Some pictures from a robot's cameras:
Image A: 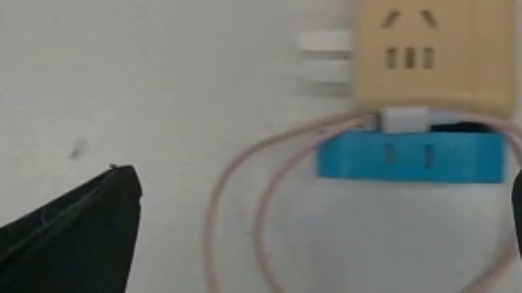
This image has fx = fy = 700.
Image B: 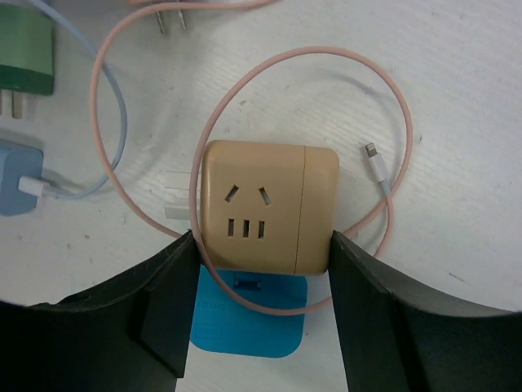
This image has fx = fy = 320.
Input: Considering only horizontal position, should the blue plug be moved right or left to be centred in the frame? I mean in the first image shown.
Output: left
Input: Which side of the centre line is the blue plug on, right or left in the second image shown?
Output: left
